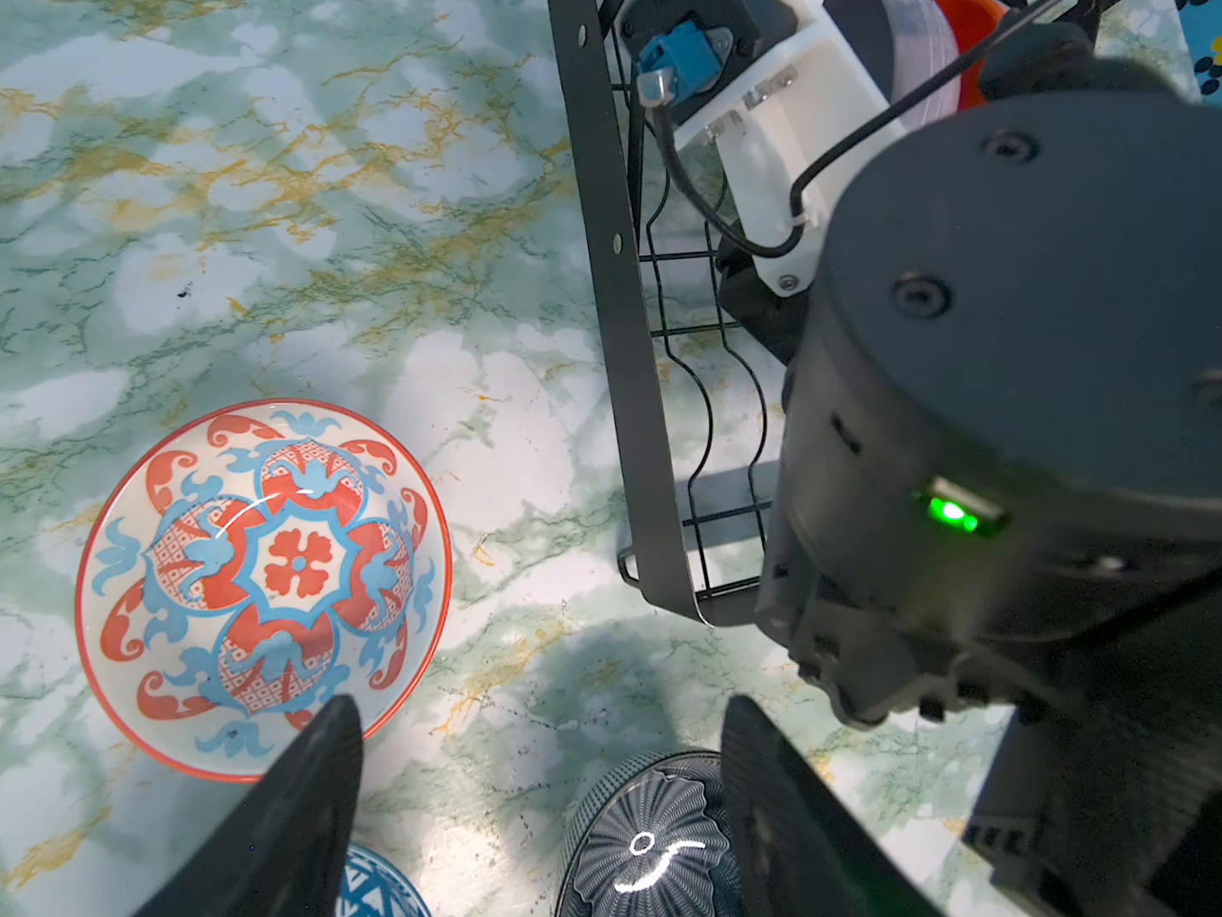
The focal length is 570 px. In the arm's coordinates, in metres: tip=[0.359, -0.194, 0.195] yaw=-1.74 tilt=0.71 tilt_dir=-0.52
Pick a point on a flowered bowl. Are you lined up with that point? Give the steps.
Flowered bowl: at (263, 586)
Going straight down, the gripper lands at: (433, 613)
Gap right in the image: about -0.067 m
Gap up in the image: about 0.007 m
Image right, in the arm's axes = (cos(yaw), sin(yaw)) = (cos(-1.74), sin(-1.74)) = (-0.168, -0.986)
Image up, in the arm's axes = (-sin(yaw), cos(yaw)) = (0.986, -0.168)
Move = gap right * image right + gap up * image up = -0.067 * (-0.168, -0.986) + 0.007 * (0.986, -0.168) = (0.018, 0.065) m
Goal = tip + move = (0.359, -0.194) + (0.018, 0.065) = (0.377, -0.129) m
Length of the move = sqrt(0.018^2 + 0.065^2) = 0.067 m
Lined up (within 0.02 m)? 0.067 >= 0.02, so no
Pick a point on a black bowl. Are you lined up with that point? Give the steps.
Black bowl: at (650, 849)
Going straight down, the gripper lands at: (433, 613)
Gap right in the image: about 0.109 m
Gap up in the image: about -0.109 m
Image right, in the arm's axes = (cos(yaw), sin(yaw)) = (cos(-1.74), sin(-1.74)) = (-0.168, -0.986)
Image up, in the arm's axes = (-sin(yaw), cos(yaw)) = (0.986, -0.168)
Move = gap right * image right + gap up * image up = 0.109 * (-0.168, -0.986) + (-0.109) * (0.986, -0.168) = (-0.126, -0.089) m
Goal = tip + move = (0.359, -0.194) + (-0.126, -0.089) = (0.233, -0.283) m
Length of the move = sqrt((-0.126)^2 + (-0.089)^2) = 0.154 m
Lined up (within 0.02 m)? 0.154 >= 0.02, so no
